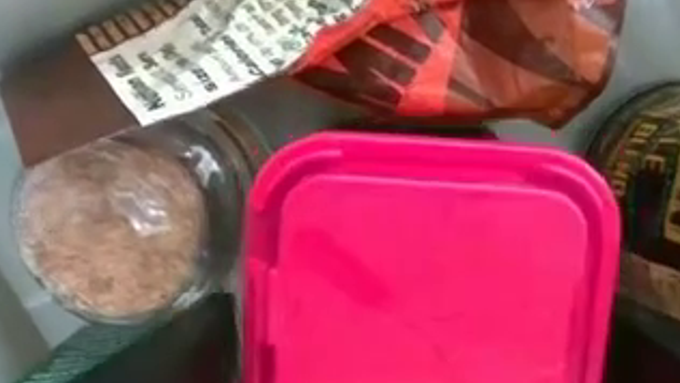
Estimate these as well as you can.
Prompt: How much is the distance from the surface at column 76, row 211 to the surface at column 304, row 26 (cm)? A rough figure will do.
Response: 5cm

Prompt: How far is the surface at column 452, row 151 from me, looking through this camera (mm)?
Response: Maybe 82mm.

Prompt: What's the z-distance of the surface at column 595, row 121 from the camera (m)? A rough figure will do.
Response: It's roughly 0.16m from the lens.

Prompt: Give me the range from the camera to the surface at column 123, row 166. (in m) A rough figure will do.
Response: The camera is 0.11m from the surface at column 123, row 166.

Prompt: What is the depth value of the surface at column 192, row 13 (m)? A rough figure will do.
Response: I'd estimate 0.13m.

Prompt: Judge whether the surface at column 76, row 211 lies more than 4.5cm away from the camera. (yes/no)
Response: yes

